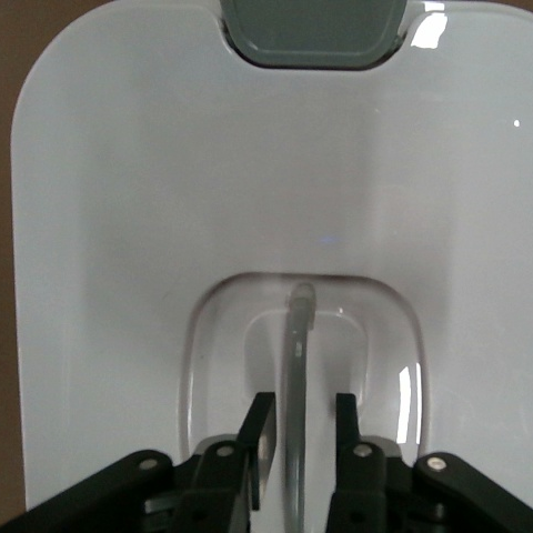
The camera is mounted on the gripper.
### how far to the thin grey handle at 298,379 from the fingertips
Looks like 23 millimeters.

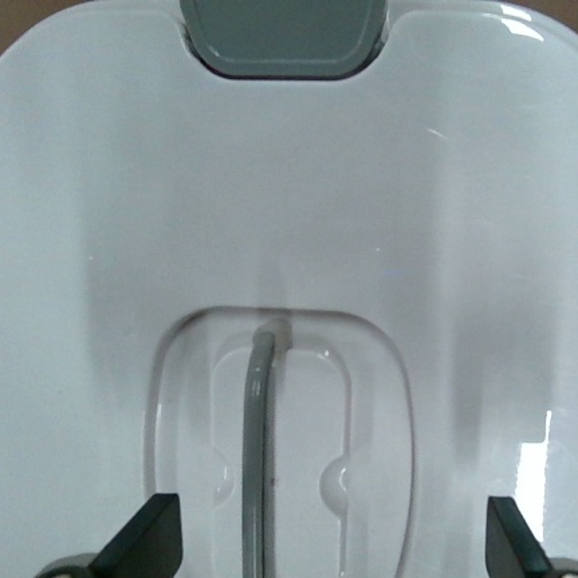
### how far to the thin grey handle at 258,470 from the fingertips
Looks like 33 millimeters.

